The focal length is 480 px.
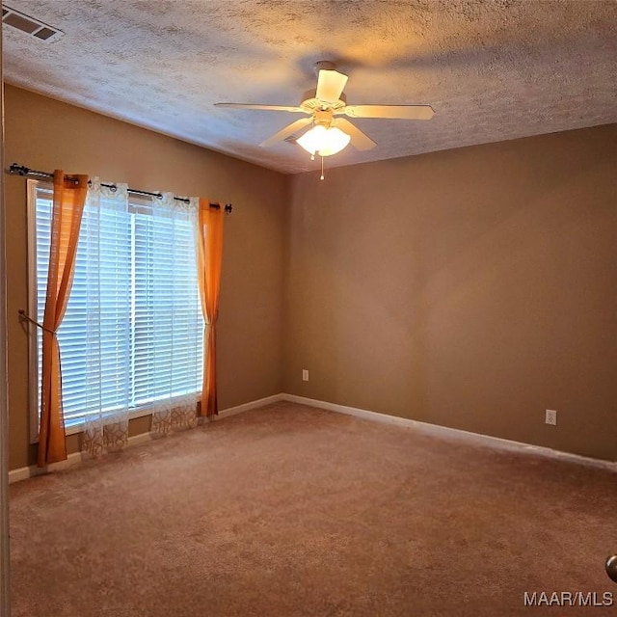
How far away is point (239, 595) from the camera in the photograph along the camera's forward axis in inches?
82.9

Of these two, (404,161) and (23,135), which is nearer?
(23,135)

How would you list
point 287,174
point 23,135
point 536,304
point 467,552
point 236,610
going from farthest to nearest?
point 287,174
point 536,304
point 23,135
point 467,552
point 236,610

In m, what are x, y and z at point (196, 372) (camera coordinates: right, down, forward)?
(-1.05, 0.60, 4.46)

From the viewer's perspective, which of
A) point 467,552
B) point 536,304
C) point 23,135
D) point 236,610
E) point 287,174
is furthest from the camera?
point 287,174

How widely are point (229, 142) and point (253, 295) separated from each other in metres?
1.60

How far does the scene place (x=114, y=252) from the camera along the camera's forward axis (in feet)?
12.2

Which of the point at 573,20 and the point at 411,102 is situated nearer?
the point at 573,20

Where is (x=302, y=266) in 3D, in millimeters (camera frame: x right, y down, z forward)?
(-71, -472, 5367)

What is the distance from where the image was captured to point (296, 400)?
5.44 meters

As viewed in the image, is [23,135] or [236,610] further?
[23,135]

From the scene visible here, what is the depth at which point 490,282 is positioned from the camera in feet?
13.6

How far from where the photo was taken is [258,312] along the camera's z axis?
5207 millimetres

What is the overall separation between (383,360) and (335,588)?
9.21 ft

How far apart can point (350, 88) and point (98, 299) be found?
2.35 meters

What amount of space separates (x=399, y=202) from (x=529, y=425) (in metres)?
2.32

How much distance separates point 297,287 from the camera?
17.8ft

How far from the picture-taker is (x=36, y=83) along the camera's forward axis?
3.10 metres

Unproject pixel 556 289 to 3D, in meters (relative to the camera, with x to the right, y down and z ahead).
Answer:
(1.99, -0.15, 3.83)

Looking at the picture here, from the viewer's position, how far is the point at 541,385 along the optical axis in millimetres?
3908

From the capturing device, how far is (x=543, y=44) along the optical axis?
2.47m

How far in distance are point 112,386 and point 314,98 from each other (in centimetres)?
261

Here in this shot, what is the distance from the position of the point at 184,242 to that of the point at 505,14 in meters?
3.00
